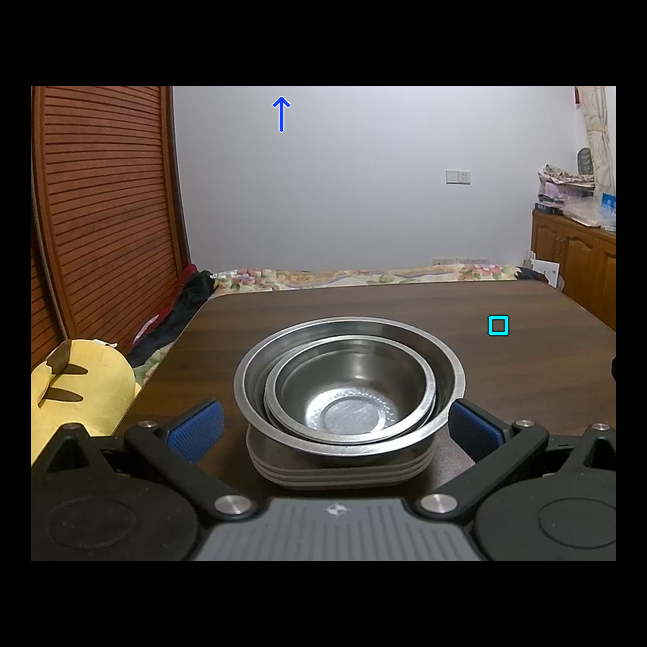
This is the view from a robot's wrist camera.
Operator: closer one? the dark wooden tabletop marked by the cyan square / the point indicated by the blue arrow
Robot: dark wooden tabletop marked by the cyan square
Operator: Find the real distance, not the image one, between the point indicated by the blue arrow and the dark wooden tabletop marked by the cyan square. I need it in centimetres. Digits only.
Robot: 204.9
